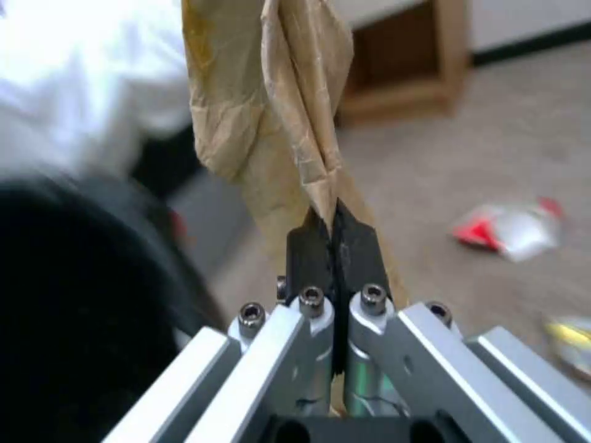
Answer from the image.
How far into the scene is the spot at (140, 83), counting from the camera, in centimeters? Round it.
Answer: About 59cm
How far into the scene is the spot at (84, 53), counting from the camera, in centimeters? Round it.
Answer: About 53cm
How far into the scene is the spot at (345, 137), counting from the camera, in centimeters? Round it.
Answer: About 116cm
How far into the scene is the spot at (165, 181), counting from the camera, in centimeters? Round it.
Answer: About 72cm
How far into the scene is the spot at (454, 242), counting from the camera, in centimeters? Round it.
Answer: About 58cm
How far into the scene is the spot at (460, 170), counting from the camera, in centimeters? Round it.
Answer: About 73cm
